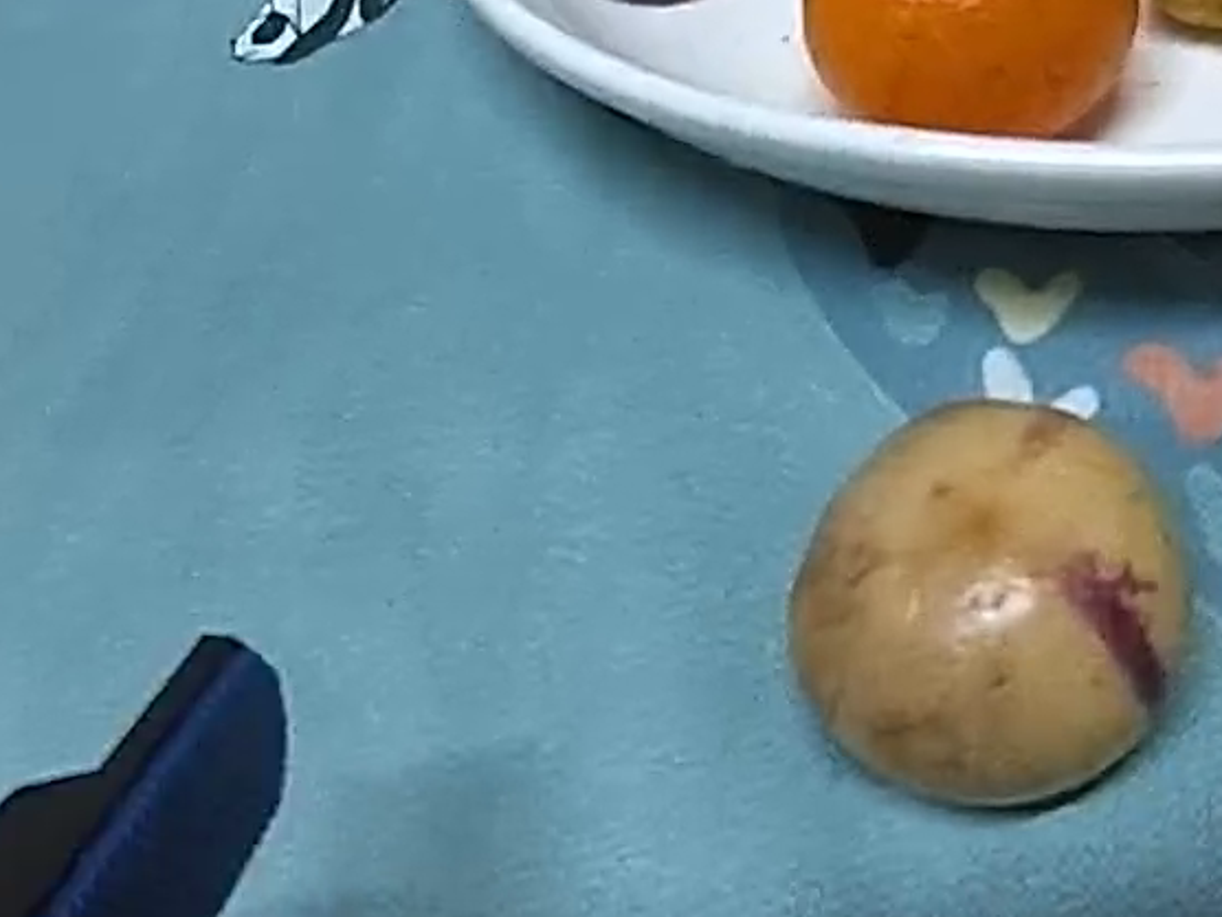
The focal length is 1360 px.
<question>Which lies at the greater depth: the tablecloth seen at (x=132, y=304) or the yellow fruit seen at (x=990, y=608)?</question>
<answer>the tablecloth</answer>
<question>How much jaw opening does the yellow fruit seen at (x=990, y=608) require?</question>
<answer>3.7 cm</answer>
